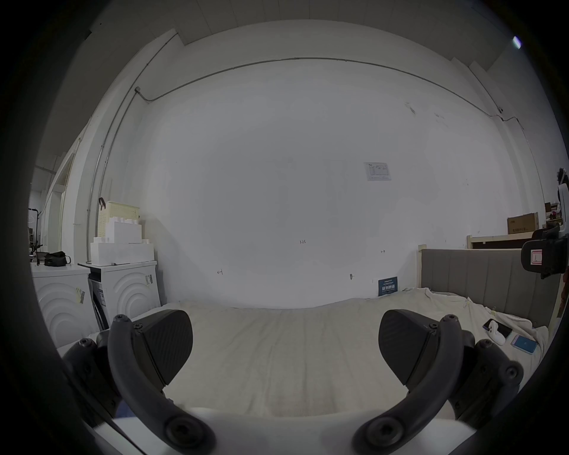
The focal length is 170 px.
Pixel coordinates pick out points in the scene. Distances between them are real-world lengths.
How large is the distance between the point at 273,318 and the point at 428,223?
142.9 centimetres

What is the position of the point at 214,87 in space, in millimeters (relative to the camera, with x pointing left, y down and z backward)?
(840, -1675, -1418)

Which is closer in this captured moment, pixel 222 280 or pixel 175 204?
pixel 222 280

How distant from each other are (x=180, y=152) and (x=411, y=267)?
7.612ft

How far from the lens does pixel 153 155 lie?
137.4 cm

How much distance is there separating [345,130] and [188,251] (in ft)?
5.501

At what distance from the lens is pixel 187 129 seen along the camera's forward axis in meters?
1.364

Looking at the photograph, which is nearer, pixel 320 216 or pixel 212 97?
pixel 320 216

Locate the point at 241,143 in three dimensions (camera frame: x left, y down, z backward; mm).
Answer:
(375, -723, -1288)

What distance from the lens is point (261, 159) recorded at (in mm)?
1258

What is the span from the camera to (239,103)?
4.413 feet

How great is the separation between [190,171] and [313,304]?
1515mm

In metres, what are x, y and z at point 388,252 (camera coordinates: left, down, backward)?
(-0.785, 0.183, -1.111)

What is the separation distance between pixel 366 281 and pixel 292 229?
0.670 meters

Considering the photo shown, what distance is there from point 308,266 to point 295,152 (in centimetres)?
87.6

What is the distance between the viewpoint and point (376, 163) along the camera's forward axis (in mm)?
1178

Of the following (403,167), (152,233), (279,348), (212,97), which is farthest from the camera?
(212,97)

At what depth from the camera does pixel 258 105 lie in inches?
52.12

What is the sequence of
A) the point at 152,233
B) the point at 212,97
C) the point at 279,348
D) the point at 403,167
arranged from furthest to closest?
the point at 212,97, the point at 152,233, the point at 403,167, the point at 279,348

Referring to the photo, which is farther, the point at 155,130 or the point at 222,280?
the point at 155,130

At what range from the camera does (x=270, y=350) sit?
56.7 centimetres

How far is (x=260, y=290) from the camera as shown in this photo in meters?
1.158

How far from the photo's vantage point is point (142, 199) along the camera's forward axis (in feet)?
4.367
